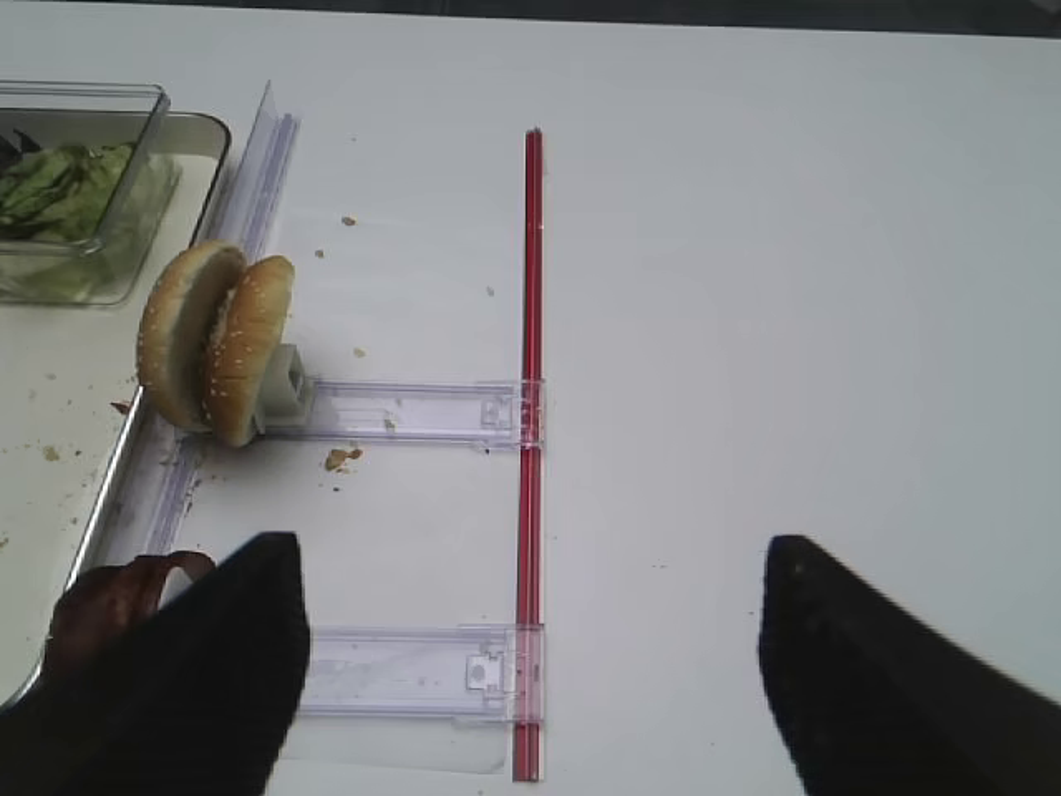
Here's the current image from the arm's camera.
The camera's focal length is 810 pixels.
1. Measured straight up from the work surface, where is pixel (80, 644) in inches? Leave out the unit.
2.3
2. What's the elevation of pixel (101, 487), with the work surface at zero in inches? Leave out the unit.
0.6
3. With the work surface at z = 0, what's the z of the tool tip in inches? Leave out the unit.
9.1
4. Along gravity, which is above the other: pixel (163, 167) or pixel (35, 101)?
pixel (35, 101)
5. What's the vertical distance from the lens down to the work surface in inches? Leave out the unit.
13.6
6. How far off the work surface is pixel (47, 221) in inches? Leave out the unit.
0.8
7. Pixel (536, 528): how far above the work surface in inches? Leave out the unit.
0.0
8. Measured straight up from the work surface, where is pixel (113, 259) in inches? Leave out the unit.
0.7
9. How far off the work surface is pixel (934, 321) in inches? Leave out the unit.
0.0
